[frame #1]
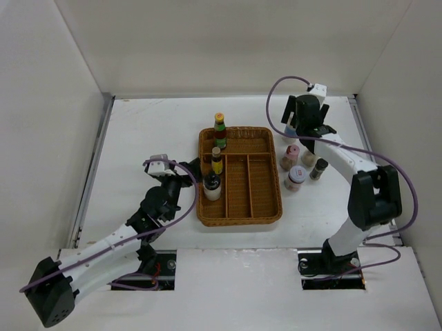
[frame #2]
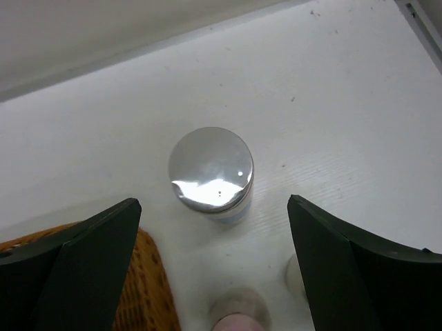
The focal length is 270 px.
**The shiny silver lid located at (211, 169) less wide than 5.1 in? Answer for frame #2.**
Yes

